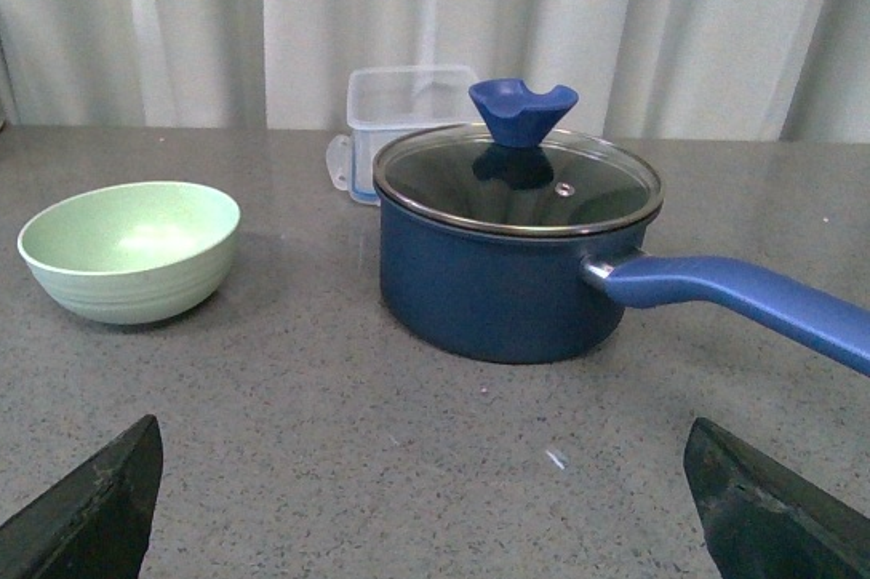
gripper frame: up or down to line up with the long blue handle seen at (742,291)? down
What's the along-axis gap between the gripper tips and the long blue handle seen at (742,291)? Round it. ~0.15m
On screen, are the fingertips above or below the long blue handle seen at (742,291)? below
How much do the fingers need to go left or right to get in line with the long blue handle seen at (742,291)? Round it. right: 0.15m
